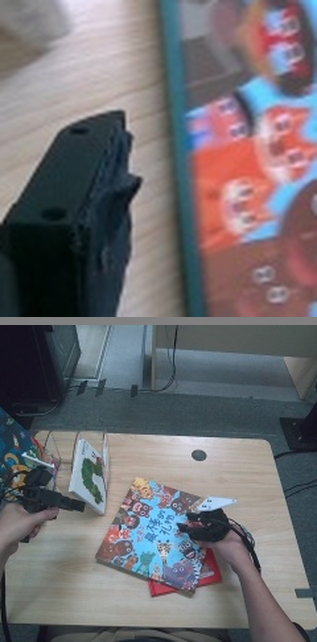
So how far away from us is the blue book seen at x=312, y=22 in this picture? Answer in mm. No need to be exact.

Roughly 260 millimeters.

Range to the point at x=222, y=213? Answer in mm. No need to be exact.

226 millimeters.

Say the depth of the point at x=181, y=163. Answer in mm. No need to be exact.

227 millimeters, roughly.

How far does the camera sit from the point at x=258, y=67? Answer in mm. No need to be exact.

I'd say 242 millimeters.

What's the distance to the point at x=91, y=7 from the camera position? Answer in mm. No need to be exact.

I'd estimate 233 millimeters.

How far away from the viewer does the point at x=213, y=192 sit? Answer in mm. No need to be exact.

Somewhere near 225 millimeters.

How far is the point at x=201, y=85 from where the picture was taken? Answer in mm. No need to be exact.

Somewhere near 228 millimeters.

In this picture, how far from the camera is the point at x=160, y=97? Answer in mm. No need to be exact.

The camera is 243 millimeters from the point at x=160, y=97.

